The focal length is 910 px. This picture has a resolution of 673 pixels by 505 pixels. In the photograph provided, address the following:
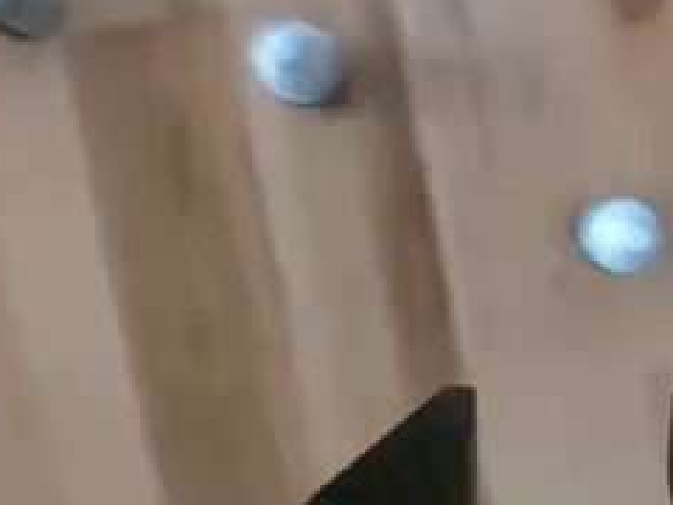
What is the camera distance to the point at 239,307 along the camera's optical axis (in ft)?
0.82

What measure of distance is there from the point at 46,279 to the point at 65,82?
5.2cm

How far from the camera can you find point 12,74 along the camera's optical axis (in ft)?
0.84

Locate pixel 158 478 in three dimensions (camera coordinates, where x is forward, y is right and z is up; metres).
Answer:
(0.256, -0.047, -0.061)

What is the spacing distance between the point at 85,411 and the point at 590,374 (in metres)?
0.14

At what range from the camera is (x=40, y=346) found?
258mm

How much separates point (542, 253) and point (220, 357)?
91mm

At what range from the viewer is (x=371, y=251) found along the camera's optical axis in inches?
9.65

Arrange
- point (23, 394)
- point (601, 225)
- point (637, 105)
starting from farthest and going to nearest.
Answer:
point (23, 394) > point (637, 105) > point (601, 225)

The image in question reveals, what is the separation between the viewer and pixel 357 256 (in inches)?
9.67

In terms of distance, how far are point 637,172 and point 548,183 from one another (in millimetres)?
24

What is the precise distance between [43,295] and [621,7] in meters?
0.17

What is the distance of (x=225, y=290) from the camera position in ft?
0.82

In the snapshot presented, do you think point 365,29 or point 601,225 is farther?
point 365,29

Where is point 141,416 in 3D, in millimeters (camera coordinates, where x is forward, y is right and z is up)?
(256, -51, -44)

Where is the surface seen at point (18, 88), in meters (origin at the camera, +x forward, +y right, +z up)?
(0.256, -0.081, 0.042)

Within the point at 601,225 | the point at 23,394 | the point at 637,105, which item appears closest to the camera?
the point at 601,225

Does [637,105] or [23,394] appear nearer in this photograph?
[637,105]

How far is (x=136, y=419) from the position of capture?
0.26 meters

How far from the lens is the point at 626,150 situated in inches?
9.23

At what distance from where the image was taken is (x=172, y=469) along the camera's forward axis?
0.26 meters

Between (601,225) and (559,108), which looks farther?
(559,108)

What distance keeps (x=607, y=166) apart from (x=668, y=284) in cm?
3.6
